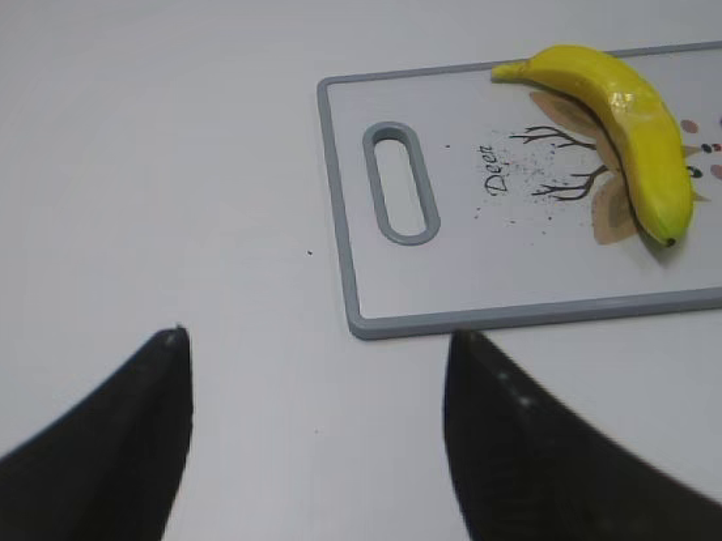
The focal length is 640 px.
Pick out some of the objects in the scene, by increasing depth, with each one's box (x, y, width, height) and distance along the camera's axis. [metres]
gray cutting board: [318, 43, 404, 297]; 0.414 m
yellow banana: [492, 46, 201, 200]; 0.417 m

